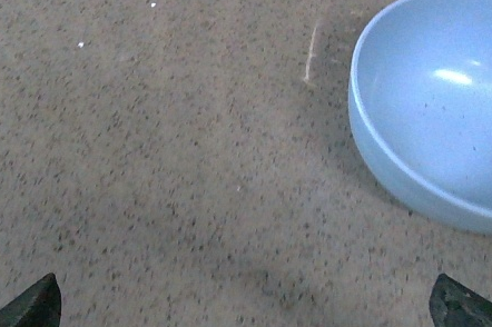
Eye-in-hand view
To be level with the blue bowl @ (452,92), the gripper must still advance 0.179 meters.
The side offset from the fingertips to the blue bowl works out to 0.141 meters to the right.
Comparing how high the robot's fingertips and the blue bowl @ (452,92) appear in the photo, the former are lower.
